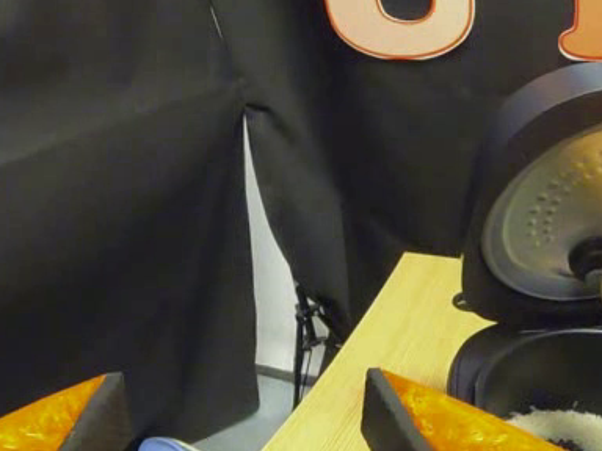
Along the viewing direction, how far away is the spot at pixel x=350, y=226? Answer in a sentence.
The distance from the camera to the spot at pixel x=350, y=226 is 118.3cm.

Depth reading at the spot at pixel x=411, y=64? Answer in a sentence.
The distance between the lens and the spot at pixel x=411, y=64 is 83.5cm.

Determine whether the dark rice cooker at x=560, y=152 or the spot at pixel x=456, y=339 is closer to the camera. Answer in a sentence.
Between the dark rice cooker at x=560, y=152 and the spot at pixel x=456, y=339, the one closer to the camera is the dark rice cooker at x=560, y=152.

